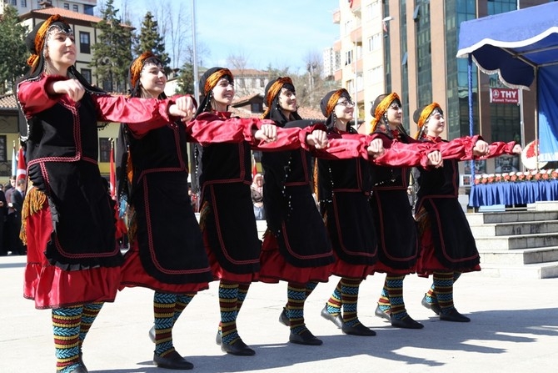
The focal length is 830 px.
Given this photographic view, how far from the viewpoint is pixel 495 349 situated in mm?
5816

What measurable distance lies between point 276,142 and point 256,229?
75 cm

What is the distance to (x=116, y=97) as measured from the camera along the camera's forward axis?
477cm

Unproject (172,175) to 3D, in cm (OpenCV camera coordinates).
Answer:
(-68, -7, 528)

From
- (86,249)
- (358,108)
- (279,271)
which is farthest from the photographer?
(358,108)

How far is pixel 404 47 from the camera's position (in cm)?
5641

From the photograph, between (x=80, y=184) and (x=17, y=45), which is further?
(x=17, y=45)

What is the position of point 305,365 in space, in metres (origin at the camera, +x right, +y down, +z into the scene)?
(0.17, 1.15, 5.32)

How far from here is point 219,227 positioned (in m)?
5.73

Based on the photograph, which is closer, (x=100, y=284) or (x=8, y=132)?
(x=100, y=284)

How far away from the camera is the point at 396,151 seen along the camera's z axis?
6.24 m

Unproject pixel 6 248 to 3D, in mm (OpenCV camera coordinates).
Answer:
(-6461, 1460, 19547)

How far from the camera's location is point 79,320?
478 cm

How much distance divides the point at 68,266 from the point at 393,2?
54.4 metres

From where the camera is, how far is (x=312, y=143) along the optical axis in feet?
17.6

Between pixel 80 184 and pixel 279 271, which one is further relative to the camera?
pixel 279 271

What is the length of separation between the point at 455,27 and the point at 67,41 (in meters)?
47.4

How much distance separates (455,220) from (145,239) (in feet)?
10.5

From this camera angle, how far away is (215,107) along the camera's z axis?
5988 millimetres

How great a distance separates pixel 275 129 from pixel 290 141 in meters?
0.39

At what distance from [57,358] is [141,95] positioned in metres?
1.76

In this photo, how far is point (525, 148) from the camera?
66.6 ft

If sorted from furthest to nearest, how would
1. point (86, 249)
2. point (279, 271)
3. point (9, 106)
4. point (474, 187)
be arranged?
point (9, 106)
point (474, 187)
point (279, 271)
point (86, 249)
